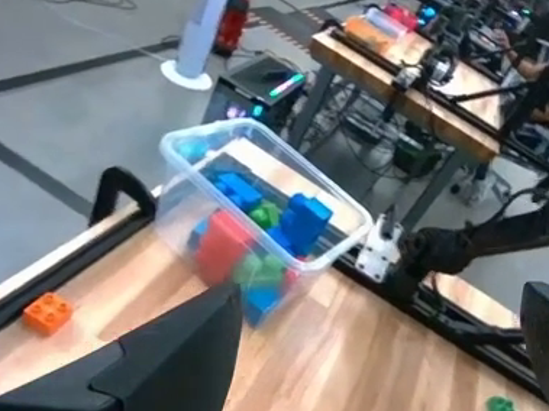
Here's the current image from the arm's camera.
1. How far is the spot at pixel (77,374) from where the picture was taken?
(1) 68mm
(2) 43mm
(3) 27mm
1
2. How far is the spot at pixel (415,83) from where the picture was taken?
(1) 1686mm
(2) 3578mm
1
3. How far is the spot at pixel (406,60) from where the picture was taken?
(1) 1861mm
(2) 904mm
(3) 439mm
1
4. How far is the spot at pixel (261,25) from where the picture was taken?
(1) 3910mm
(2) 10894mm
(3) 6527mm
1
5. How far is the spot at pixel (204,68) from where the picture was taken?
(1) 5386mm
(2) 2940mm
2
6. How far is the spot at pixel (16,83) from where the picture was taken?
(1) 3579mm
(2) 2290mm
2
